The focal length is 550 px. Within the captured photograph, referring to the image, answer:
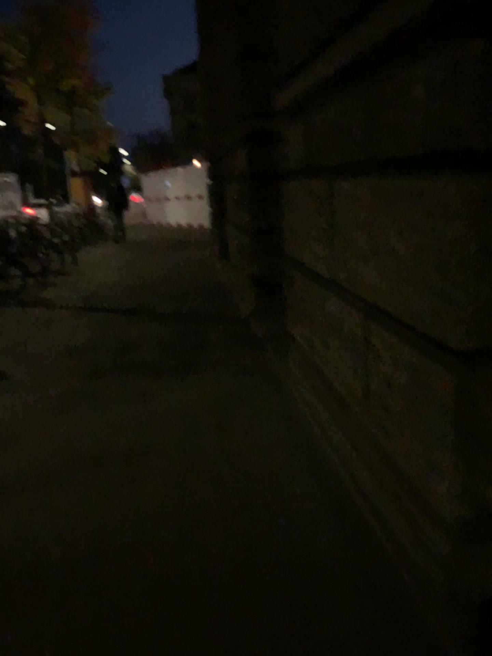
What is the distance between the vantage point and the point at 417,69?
149 centimetres

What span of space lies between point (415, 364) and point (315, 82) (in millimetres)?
1444

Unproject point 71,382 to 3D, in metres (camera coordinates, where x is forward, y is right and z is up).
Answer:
(3.99, -1.26, -0.44)

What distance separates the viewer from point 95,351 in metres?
4.73

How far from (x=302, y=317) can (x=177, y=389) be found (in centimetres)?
105

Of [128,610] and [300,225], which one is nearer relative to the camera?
[128,610]

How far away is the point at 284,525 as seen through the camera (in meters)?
2.15

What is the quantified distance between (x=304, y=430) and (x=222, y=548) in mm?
1020

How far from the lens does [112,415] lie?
3.33m

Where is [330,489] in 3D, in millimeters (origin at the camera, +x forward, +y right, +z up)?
(2365, 369, -726)

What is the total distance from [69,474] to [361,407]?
145 cm

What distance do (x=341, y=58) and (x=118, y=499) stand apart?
79.4 inches

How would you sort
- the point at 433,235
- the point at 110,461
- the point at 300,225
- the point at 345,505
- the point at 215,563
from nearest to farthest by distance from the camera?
the point at 433,235, the point at 215,563, the point at 345,505, the point at 110,461, the point at 300,225

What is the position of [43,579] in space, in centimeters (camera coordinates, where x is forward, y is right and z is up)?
(195, -71, -92)

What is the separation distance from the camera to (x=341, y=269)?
237 centimetres

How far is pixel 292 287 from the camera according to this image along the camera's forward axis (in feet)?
11.2

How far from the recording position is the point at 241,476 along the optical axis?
2.52m

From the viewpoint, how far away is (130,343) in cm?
489

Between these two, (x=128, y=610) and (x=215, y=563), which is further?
(x=215, y=563)

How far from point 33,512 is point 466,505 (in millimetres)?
1762

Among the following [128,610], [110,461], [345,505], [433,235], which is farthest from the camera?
[110,461]

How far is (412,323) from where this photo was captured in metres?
1.68
